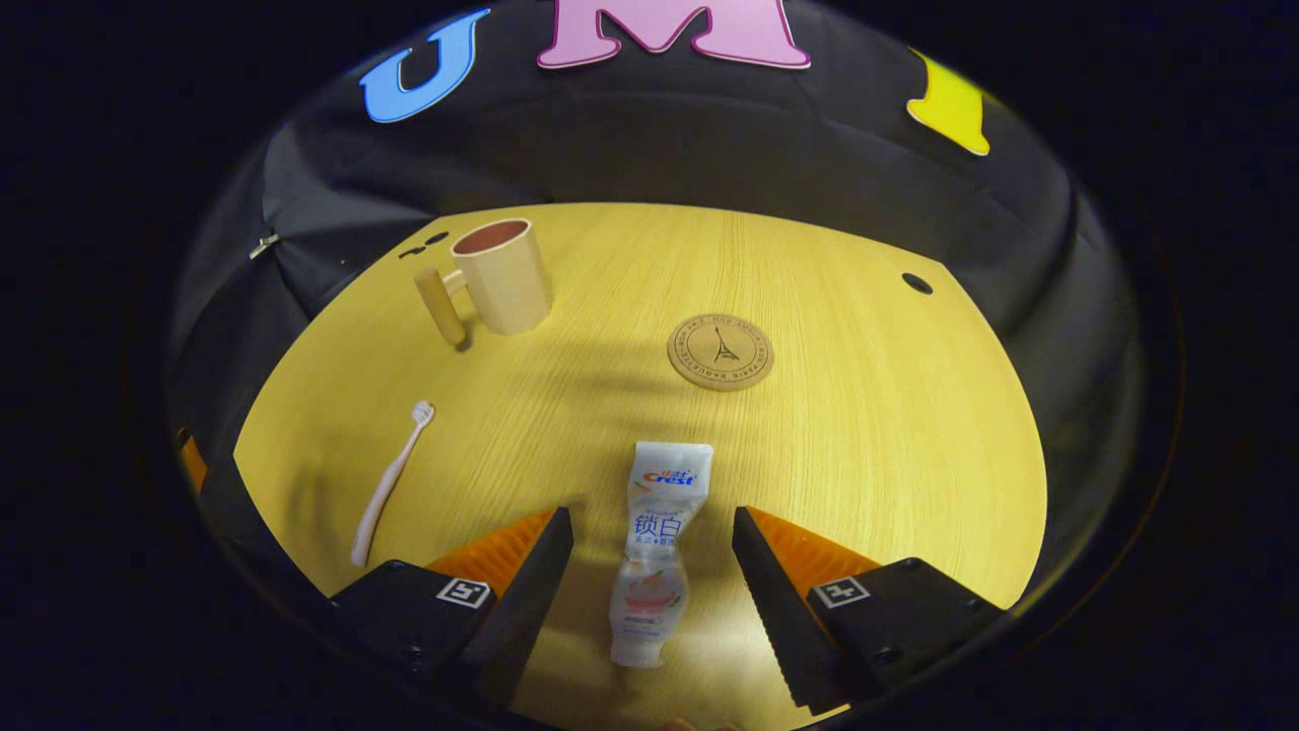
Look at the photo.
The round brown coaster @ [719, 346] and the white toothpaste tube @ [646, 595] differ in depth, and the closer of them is the white toothpaste tube.
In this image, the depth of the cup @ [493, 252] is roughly 0.217 meters.
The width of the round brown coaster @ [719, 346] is 0.090 meters.
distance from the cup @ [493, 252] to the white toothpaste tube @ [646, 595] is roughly 0.274 meters
